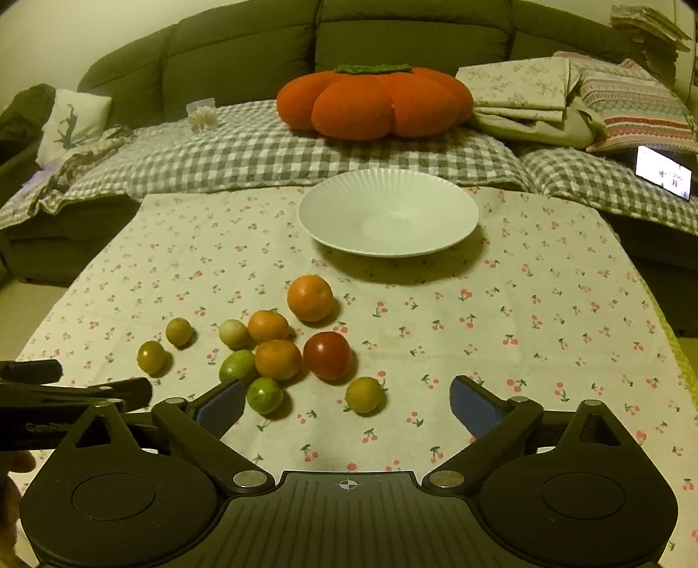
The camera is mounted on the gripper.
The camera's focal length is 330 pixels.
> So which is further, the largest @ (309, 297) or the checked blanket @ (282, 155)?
That would be the checked blanket.
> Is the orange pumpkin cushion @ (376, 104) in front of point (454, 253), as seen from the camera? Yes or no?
no
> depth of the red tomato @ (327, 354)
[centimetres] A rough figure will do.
About 25 cm.
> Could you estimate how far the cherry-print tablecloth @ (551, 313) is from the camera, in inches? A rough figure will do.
Around 11 in.
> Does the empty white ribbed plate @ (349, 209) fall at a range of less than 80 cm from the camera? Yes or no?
yes
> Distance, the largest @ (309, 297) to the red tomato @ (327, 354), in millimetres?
Close to 62 mm.
